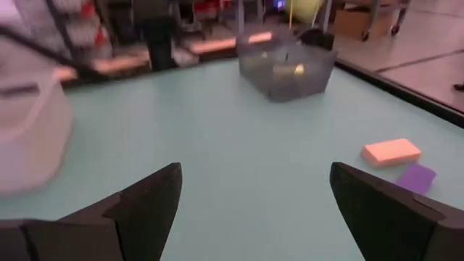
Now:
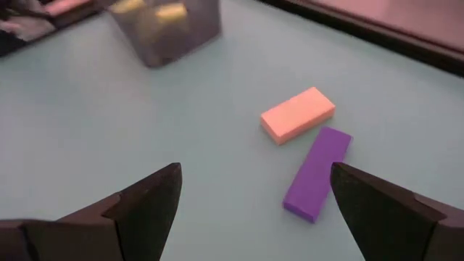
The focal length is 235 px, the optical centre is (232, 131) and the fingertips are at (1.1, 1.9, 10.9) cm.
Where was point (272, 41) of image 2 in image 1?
[366, 104]
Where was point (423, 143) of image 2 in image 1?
out of view
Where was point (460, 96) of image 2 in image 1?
out of view
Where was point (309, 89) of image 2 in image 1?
[400, 138]
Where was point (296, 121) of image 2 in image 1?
[392, 155]
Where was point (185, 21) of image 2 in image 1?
[300, 77]
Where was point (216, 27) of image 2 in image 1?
[321, 86]
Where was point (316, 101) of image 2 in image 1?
[407, 146]
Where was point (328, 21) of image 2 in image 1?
[414, 101]
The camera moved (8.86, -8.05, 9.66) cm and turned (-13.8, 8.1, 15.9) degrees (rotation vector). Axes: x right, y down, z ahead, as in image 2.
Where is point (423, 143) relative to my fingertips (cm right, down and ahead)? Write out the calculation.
Match in image 1: out of view, so can't triangulate
Depth ≈ 18.5 cm
Right of the camera ≈ 15.2 cm
Down from the camera ≈ 0.9 cm
From the fingertips = (right, down, depth) - fingertips = (15.2, 0.9, 18.5) - (1.1, 1.9, 10.9) = (14.1, -1.0, 7.6) cm
Between the fingers? no
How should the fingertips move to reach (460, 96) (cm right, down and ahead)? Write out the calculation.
Match in image 1: out of view, so can't triangulate
Depth ≈ 20.5 cm
Right of the camera ≈ 20.1 cm
Down from the camera ≈ -3.1 cm
From the fingertips = (right, down, depth) - fingertips = (20.1, -3.1, 20.5) - (1.1, 1.9, 10.9) = (19.0, -5.0, 9.6) cm
Between the fingers? no
